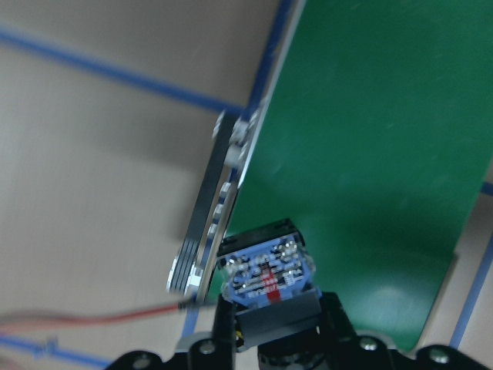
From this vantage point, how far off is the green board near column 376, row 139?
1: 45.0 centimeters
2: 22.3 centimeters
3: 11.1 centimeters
2

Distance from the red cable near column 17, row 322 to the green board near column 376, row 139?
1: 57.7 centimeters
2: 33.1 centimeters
2

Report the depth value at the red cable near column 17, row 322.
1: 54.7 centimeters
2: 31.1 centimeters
2

